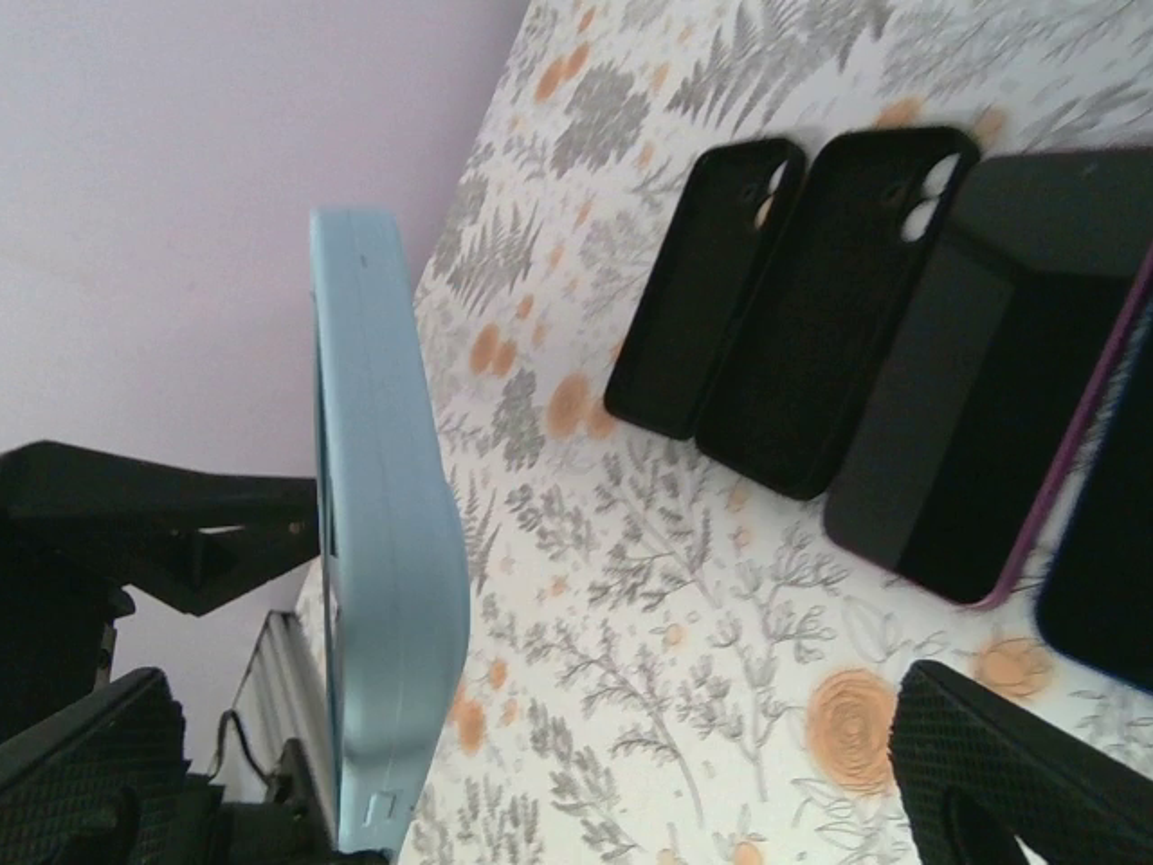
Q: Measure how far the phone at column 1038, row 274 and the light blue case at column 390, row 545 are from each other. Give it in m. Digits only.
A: 0.246
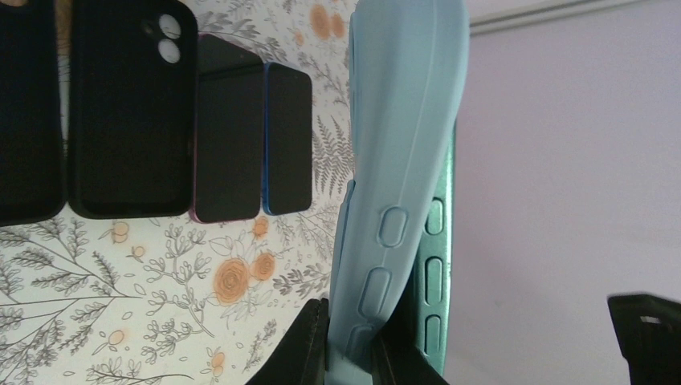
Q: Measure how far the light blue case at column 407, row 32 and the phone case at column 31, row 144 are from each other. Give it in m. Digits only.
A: 0.215
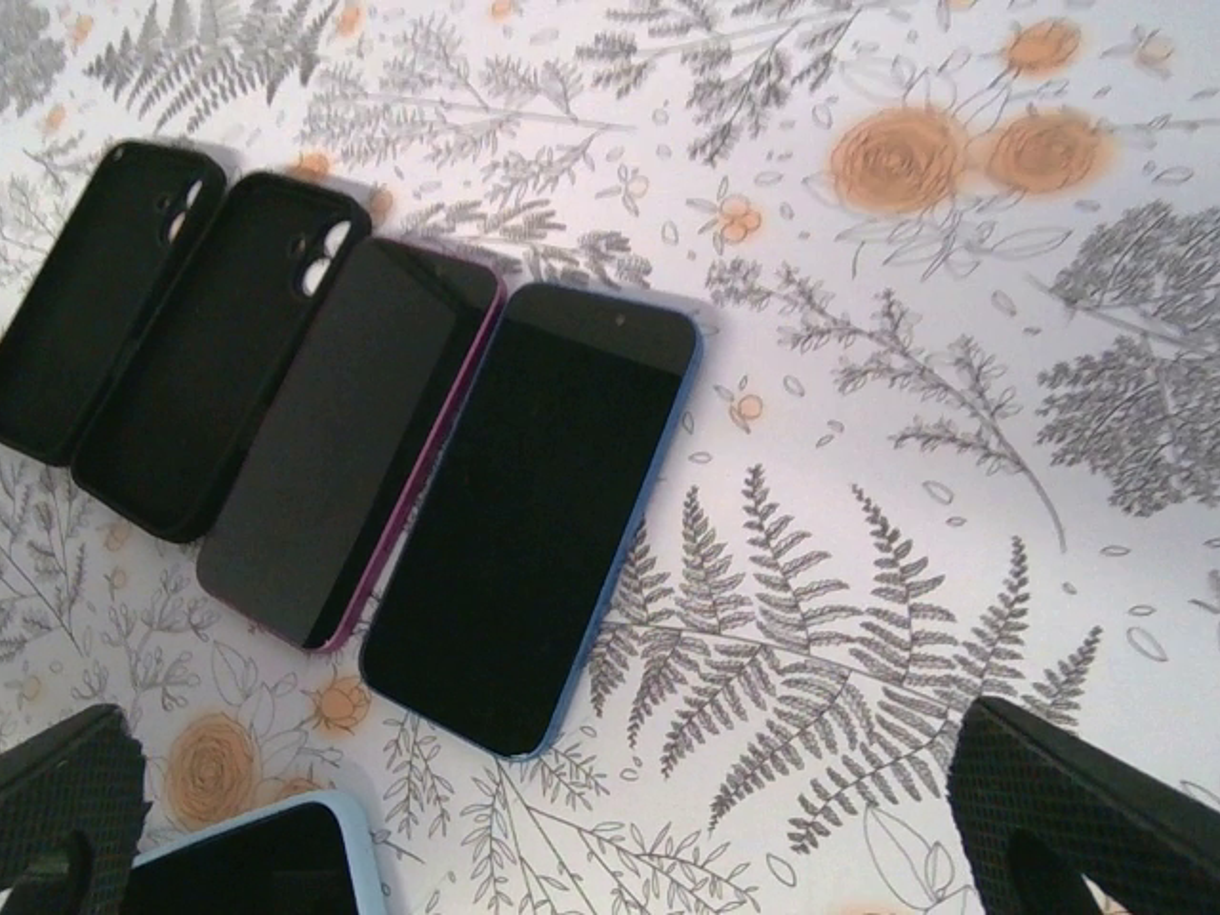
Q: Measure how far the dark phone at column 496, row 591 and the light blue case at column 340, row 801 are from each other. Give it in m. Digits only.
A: 0.083
